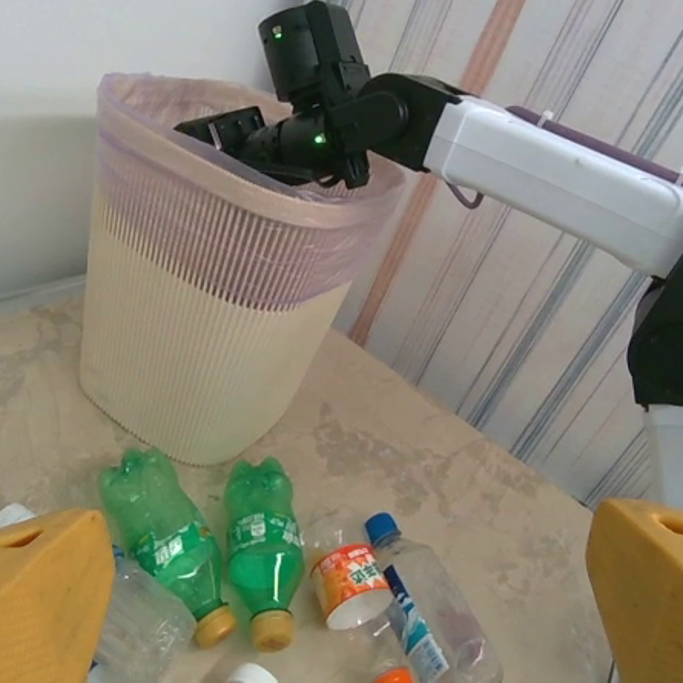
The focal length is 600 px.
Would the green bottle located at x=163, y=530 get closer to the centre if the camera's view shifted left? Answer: yes
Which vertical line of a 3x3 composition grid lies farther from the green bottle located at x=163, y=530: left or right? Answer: right
